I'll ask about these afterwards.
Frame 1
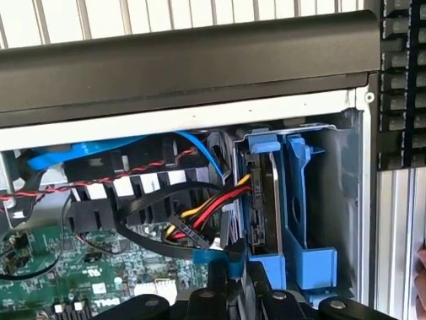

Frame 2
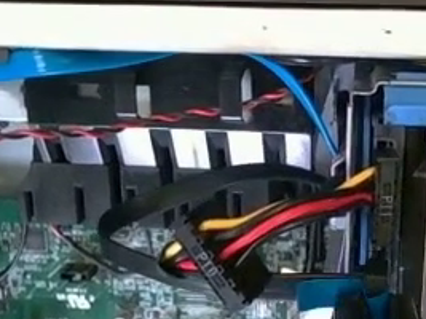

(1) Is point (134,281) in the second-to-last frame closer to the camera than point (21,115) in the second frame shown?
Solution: No.
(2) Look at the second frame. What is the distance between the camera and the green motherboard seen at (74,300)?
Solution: Approx. 362 millimetres.
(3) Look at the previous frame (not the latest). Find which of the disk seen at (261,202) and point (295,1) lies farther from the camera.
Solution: Point (295,1).
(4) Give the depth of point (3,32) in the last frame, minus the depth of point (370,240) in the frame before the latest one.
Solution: -32 millimetres.
